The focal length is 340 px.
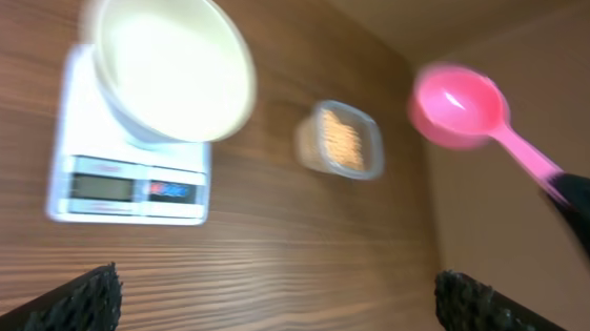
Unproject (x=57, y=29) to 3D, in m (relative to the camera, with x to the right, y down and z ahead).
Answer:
(-0.245, -0.140, 0.343)

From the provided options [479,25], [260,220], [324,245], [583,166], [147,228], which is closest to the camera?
[147,228]

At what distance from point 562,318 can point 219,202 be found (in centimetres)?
72.0

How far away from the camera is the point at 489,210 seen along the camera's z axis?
2.678 ft

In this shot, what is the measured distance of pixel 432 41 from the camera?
91.3cm

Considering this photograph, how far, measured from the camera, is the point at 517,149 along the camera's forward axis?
262 millimetres

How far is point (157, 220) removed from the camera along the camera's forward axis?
360 mm

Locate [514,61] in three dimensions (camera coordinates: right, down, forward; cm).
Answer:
(52.5, -24.9, 82.1)

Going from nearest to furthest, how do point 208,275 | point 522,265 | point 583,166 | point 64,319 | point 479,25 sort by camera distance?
1. point 64,319
2. point 208,275
3. point 583,166
4. point 522,265
5. point 479,25

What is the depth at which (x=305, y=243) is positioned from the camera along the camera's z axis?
53.2cm

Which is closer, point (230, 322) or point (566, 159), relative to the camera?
point (230, 322)

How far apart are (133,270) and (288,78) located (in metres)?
0.39

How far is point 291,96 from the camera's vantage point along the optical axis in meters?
0.59

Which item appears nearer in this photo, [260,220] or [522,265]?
[260,220]

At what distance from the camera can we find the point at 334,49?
2.360 ft

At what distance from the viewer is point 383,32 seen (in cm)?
85.7

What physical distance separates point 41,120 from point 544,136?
889mm

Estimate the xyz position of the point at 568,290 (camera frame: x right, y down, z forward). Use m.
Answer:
(0.544, 0.249, 0.684)

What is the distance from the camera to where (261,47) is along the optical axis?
55.8cm

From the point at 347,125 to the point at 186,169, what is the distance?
321mm

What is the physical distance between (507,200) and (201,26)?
0.76 m

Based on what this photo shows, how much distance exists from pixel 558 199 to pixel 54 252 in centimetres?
41.7

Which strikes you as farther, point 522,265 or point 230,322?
point 522,265
